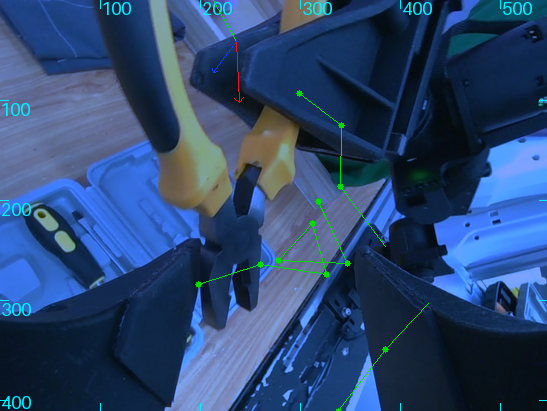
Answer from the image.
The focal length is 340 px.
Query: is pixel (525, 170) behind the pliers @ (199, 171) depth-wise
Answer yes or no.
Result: Yes.
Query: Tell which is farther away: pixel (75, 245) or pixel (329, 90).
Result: Pixel (75, 245).
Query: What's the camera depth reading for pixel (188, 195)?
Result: 0.100 m.
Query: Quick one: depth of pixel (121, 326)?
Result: 0.077 m.
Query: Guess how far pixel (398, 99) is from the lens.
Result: 0.147 m.
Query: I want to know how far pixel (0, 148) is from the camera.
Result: 0.298 m.
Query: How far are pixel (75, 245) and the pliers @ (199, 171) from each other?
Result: 0.240 m.
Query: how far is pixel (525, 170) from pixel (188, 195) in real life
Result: 0.279 m.
